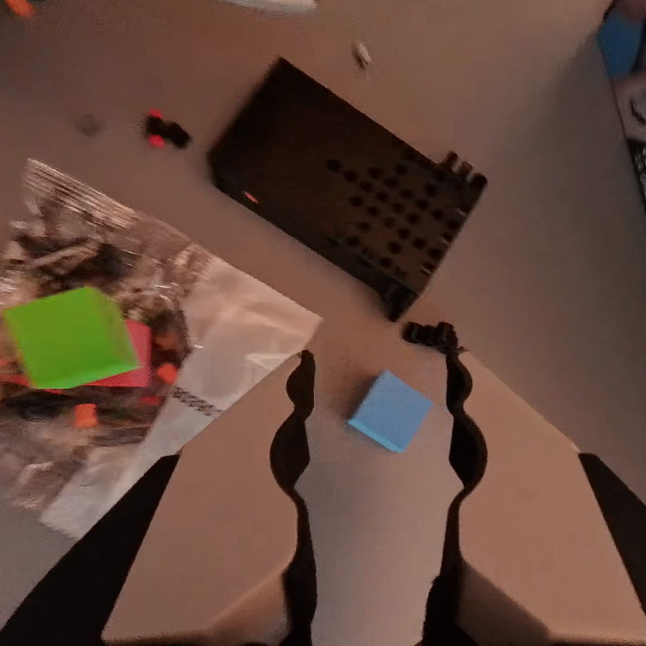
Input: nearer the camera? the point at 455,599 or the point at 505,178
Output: the point at 455,599
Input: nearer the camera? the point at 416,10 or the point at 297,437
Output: the point at 297,437
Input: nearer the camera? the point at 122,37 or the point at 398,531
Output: the point at 398,531
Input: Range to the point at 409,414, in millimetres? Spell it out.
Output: one hundred ninety millimetres
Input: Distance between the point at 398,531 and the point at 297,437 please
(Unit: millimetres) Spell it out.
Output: one hundred twenty-seven millimetres
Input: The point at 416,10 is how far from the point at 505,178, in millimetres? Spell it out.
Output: ninety-seven millimetres
